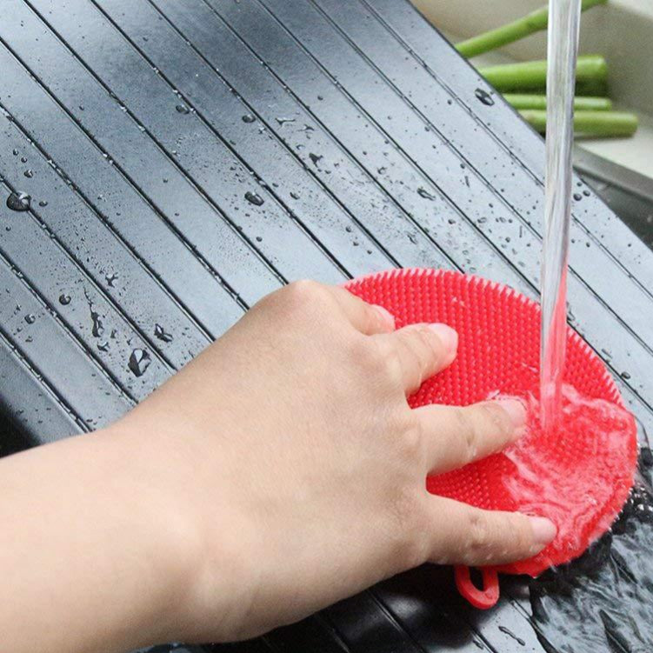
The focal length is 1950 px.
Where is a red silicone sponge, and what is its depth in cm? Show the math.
Location: (509, 368)
Endpoints: (430, 269), (592, 540)
Size in pixels = sqrt((592 - 430)**2 + (540 - 269)**2) = 316 px
Actual size ~ 10.8 cm
Distance from the camera = focal length * actual size / size in pixels = 1950 * 10.8 / 316 = 66.6 cm
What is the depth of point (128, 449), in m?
0.565
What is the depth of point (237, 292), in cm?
68.0
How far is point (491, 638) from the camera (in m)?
0.623
